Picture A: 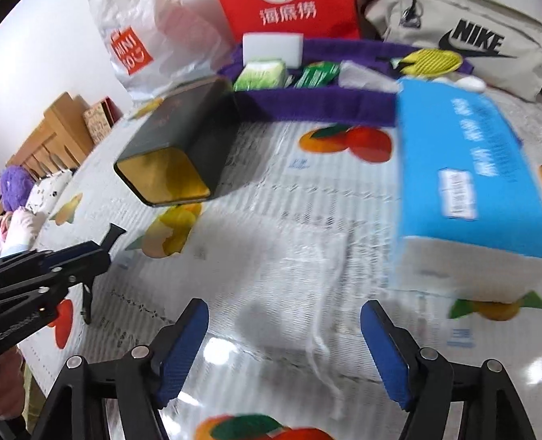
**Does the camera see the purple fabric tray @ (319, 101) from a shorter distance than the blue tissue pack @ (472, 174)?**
no

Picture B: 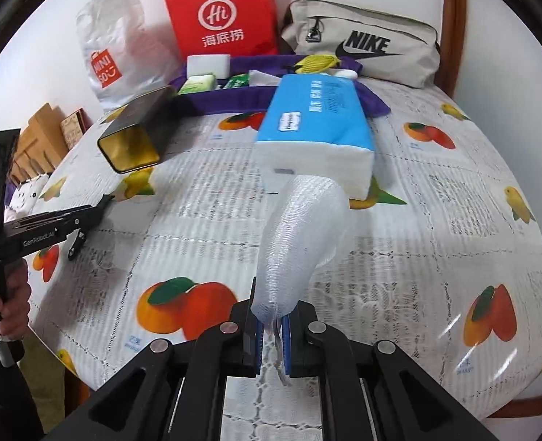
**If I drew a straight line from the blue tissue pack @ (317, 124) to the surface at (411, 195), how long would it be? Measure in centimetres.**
Around 11.1 cm, point to point.

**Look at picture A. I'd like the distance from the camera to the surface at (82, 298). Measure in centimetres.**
It's about 15.6 cm away.

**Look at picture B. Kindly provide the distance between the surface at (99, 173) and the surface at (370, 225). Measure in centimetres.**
Estimated: 36.5 cm.

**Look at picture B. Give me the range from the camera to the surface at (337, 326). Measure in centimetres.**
That's 12.4 cm.

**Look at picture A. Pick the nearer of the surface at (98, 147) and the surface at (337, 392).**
The surface at (337, 392) is the nearer one.

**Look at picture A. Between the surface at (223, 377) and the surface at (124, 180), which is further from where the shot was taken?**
It would be the surface at (124, 180).

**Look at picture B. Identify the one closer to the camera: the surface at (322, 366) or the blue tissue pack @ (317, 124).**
The surface at (322, 366) is nearer.

